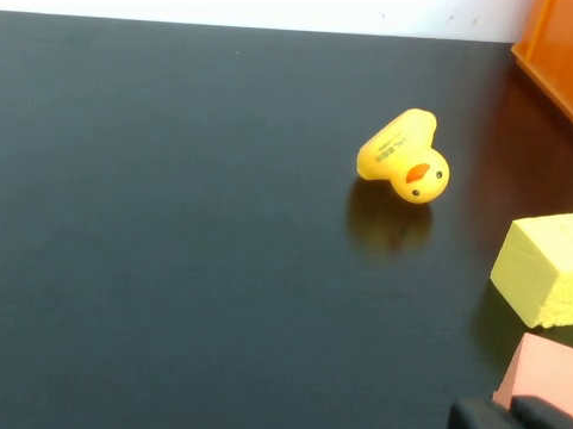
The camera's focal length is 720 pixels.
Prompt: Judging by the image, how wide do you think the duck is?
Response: 44 mm.

